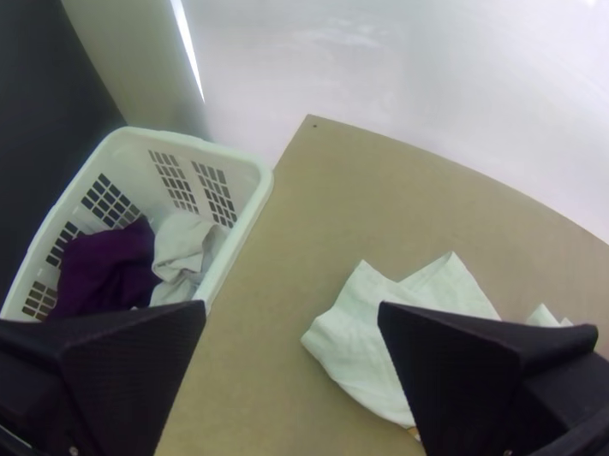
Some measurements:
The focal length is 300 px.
Work out whether the surface at 492,248 or the surface at 295,85 is the more distant one. The surface at 295,85 is more distant.
The surface at 318,385 or the surface at 100,53, farther from camera? The surface at 100,53 is deeper.
how far is the surface at 295,85 from the surface at 309,348 in real life
(Unit: millimetres) Best guess: 533 mm.
For this image, determine the depth of the surface at 309,348. (Unit: millimetres) It's about 304 mm away.
Along the viewing direction, how far away is the surface at 353,297, in millimetres? Around 324 mm.
How far do you reckon the surface at 100,53 is from the surface at 318,385, in millimetres? 1200 mm
What's the depth to the surface at 302,20, in millimetres? Close to 449 mm.
